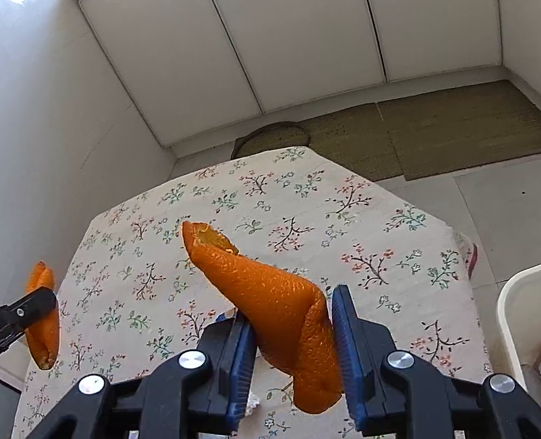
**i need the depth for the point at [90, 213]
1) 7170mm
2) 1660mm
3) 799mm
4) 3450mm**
3

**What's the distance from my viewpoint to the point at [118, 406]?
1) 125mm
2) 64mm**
2

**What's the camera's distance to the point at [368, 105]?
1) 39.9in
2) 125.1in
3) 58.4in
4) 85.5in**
1

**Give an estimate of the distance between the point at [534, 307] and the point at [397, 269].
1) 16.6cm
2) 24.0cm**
1

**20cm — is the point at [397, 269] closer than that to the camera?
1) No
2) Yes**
1

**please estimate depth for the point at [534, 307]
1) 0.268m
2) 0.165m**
1

